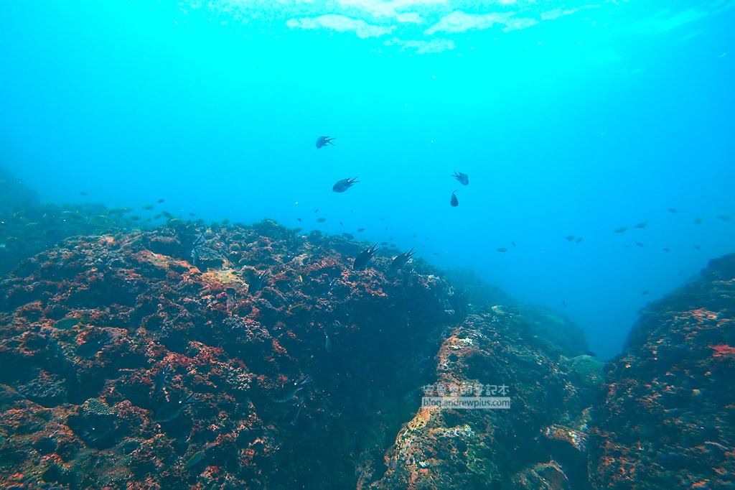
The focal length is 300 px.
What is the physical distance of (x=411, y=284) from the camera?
30.9 ft

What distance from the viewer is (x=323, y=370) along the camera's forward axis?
276 inches

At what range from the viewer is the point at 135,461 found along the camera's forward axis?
452 cm

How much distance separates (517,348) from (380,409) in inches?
217

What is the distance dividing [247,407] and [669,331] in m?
11.5

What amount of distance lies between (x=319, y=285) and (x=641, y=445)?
846 cm

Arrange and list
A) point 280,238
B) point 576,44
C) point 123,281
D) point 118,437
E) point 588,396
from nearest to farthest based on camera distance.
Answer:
point 118,437 < point 123,281 < point 588,396 < point 280,238 < point 576,44

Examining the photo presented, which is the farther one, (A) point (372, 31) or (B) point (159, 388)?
(A) point (372, 31)

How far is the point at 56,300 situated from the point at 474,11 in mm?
37085

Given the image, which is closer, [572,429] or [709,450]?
[709,450]

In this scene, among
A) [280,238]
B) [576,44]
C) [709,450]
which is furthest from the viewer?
[576,44]

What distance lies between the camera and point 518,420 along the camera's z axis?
7.54 meters

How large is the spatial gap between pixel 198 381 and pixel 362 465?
4019 mm

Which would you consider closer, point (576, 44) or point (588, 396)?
point (588, 396)

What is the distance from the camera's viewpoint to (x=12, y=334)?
235 inches

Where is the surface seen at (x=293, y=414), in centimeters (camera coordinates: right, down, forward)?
(-150, 343, 599)

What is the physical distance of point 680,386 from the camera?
6867mm

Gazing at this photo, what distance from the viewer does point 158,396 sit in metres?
5.27

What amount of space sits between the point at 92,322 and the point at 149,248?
3792 millimetres

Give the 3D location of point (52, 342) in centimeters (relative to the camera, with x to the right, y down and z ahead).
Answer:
(-626, 193, 590)

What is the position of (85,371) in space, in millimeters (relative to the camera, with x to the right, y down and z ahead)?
(-5141, 2312, 5418)

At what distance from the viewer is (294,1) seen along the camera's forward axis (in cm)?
3167

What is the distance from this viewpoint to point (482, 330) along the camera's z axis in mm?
10188
